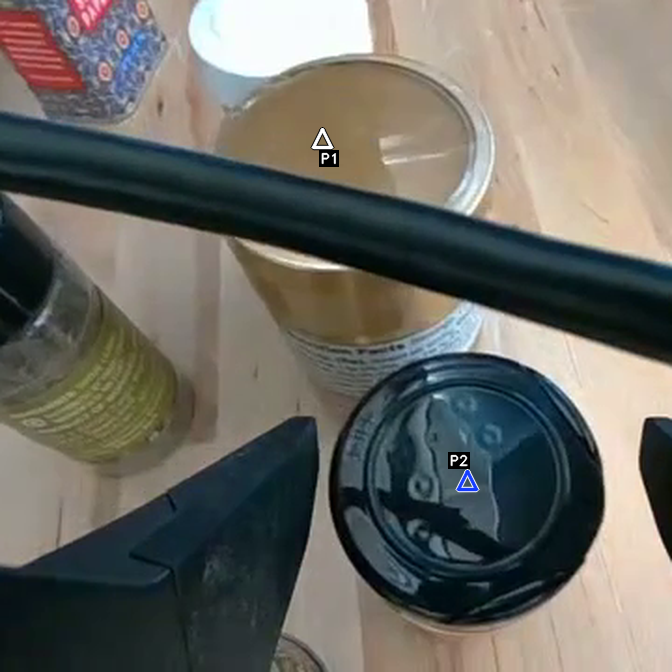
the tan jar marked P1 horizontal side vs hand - Left.
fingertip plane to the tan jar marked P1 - 3.5 centimeters.
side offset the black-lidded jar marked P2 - Left by 0.4 centimeters.
